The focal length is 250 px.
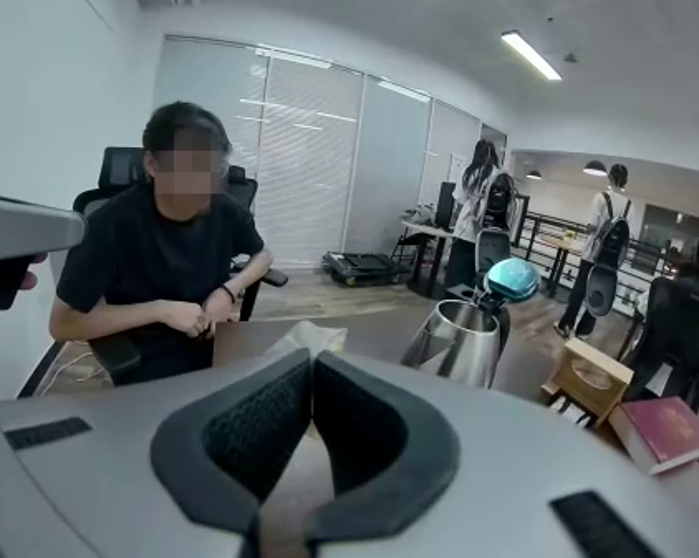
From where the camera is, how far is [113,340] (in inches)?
17.82

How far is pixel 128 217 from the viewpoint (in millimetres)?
444

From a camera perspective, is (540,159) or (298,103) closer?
(298,103)

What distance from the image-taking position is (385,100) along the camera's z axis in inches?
99.90

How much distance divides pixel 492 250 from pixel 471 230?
22.8cm

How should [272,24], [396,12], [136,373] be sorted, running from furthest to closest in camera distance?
1. [396,12]
2. [272,24]
3. [136,373]

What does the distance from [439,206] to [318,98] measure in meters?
1.74

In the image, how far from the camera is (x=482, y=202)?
1773 mm

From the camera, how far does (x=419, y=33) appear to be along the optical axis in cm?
230.3

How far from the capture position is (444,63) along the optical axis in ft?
8.73

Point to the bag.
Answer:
(308, 345)

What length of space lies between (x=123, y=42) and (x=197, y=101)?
88.9 centimetres

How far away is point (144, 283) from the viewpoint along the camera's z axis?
51.6 cm

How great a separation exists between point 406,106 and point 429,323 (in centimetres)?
329.3

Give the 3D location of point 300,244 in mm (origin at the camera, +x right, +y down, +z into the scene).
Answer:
(-559, -393, 2810)

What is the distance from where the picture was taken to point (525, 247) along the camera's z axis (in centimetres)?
422.2

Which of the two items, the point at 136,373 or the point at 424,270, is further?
the point at 424,270

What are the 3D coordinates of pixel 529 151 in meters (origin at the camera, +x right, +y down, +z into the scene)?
(3.294, -2.105, 3.660)
